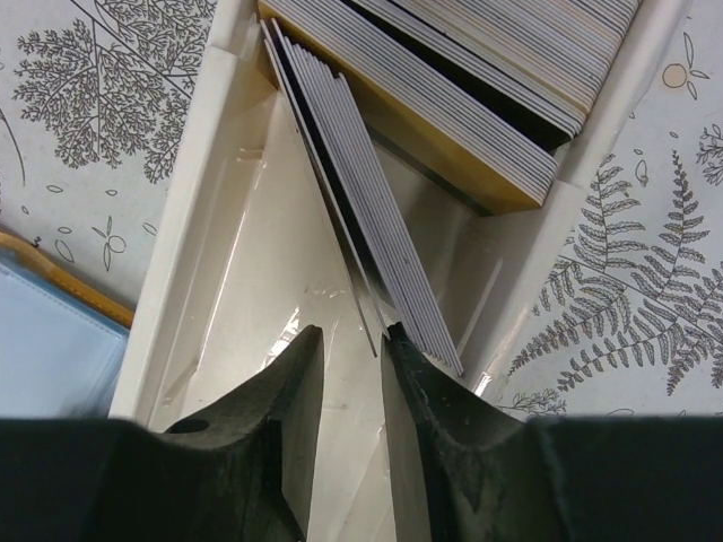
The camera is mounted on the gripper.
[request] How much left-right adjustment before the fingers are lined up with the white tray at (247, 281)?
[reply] Left 3.9 cm.
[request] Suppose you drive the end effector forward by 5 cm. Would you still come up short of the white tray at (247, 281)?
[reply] Nope.
